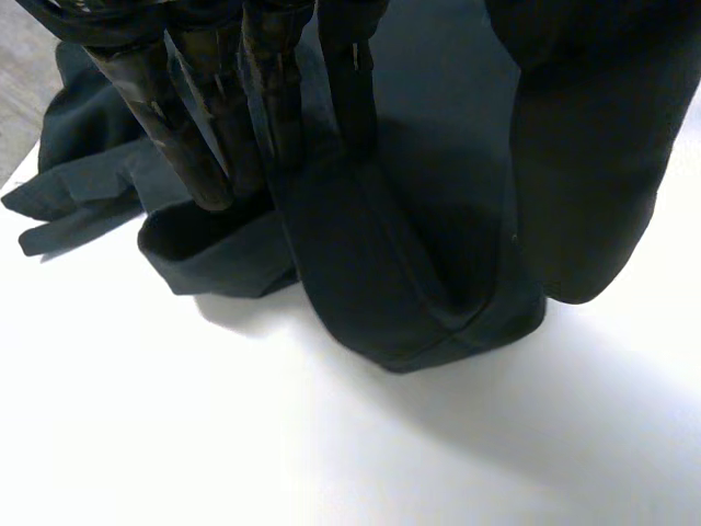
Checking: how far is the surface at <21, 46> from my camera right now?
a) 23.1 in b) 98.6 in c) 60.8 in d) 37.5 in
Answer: a) 23.1 in
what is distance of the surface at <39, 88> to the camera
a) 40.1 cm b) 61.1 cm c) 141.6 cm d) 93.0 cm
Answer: b) 61.1 cm
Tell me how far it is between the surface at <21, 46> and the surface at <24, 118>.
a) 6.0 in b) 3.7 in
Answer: b) 3.7 in
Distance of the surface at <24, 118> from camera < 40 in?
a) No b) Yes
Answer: b) Yes
